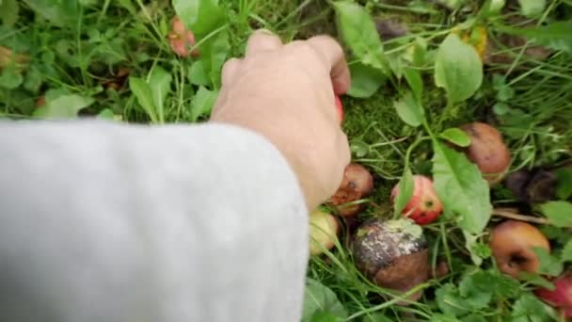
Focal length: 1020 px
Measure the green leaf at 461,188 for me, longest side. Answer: 0.076 metres
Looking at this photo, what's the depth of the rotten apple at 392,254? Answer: 0.761 metres
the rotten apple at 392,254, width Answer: 0.064 metres
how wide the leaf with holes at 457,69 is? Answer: 0.037 metres
